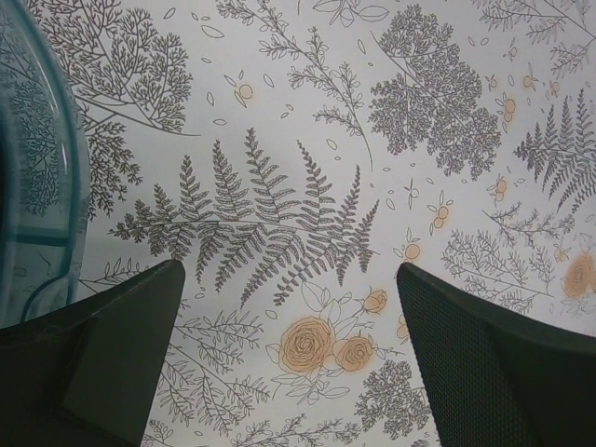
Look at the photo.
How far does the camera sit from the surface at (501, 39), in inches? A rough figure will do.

10 inches

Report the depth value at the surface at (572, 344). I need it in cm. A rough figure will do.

7 centimetres

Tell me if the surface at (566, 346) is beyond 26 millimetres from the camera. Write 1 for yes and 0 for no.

1

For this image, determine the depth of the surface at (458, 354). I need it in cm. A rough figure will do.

10 centimetres

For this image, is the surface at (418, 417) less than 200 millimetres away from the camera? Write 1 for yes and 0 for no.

0

